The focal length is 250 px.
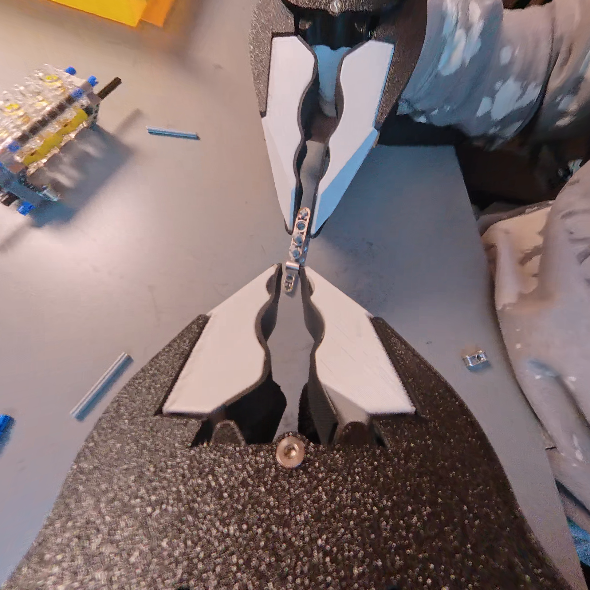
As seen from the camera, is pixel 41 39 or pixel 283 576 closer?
pixel 283 576

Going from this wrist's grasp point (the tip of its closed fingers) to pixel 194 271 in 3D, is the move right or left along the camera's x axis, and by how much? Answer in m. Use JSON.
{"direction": "left", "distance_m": 0.075}

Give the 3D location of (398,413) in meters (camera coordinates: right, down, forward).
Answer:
(0.027, 0.030, 0.064)

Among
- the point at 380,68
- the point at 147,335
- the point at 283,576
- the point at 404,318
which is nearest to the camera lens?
the point at 283,576

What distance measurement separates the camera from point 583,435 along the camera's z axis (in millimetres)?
184

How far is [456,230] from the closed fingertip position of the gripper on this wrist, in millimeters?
207

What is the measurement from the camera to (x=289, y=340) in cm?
18.3

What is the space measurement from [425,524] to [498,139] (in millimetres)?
429

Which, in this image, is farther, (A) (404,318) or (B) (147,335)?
(A) (404,318)

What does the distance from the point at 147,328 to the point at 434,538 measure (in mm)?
173

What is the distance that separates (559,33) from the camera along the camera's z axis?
0.234 meters

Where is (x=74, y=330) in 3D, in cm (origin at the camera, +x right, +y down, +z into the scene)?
(-13.7, 2.2, 15.3)

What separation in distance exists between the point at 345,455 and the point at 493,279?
0.279 m

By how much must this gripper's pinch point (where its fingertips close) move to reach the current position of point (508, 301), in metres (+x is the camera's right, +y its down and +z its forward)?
(0.190, 0.020, 0.068)

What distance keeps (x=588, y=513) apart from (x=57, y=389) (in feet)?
1.287

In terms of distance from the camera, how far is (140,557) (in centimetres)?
3.9

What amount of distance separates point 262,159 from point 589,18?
310mm

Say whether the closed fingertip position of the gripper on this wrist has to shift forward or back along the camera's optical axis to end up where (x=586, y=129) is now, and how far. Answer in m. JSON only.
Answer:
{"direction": "forward", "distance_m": 0.117}

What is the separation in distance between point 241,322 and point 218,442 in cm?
4.3

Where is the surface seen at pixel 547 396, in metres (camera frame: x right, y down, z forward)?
(0.196, 0.079, 0.192)

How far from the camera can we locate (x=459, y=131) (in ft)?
0.975

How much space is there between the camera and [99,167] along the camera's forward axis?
19.1 cm

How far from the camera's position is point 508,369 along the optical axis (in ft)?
0.716

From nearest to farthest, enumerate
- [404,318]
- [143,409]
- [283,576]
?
[283,576], [143,409], [404,318]

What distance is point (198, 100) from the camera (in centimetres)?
23.6

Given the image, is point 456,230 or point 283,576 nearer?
point 283,576

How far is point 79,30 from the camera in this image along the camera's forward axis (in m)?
0.228
